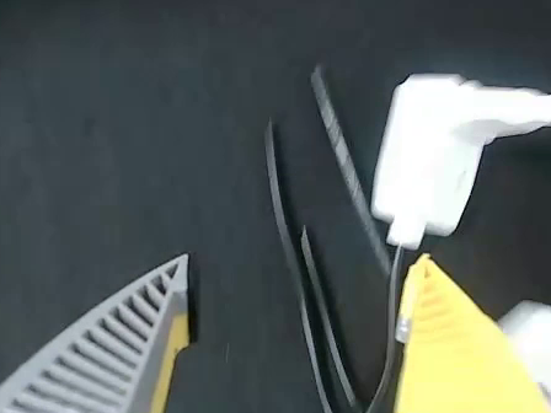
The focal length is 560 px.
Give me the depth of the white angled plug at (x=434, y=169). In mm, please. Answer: Approximately 199 millimetres
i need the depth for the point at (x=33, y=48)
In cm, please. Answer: Approximately 20.9 centimetres
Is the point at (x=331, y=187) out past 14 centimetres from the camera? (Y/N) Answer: Y
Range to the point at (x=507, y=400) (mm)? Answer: Approximately 86 millimetres
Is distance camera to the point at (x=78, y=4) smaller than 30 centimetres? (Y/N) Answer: Y
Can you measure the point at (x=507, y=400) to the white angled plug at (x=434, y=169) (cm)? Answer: Approximately 12.2 centimetres
